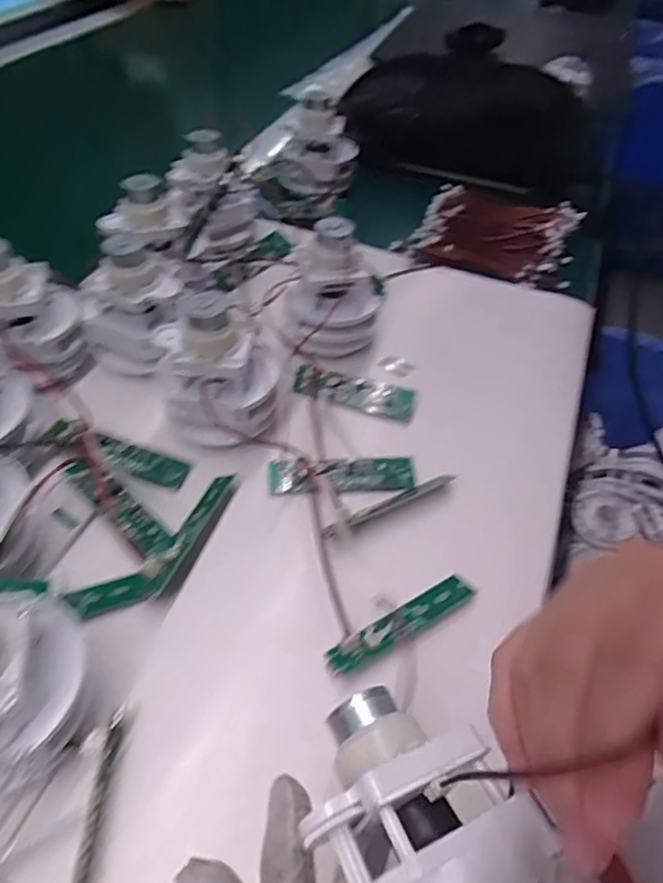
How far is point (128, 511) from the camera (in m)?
0.314
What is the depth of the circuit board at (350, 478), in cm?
33.6
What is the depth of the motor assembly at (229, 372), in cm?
33.5
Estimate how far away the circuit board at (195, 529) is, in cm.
30.8
